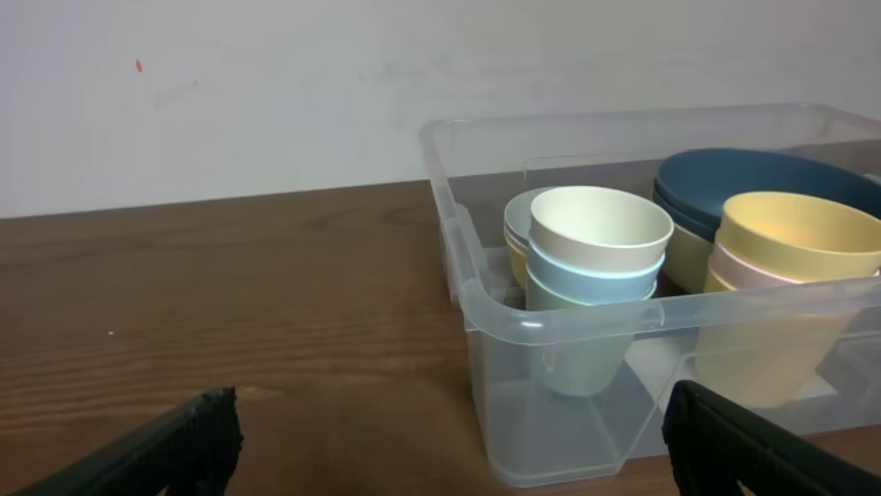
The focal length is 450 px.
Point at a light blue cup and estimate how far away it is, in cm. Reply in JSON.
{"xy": [585, 287], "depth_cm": 23.4}
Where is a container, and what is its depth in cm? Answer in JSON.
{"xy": [560, 438], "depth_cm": 23.1}
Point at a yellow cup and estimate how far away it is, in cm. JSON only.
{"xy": [830, 254], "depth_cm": 21.6}
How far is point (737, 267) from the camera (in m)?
0.24
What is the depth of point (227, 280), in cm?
43.1
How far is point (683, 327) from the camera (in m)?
0.17
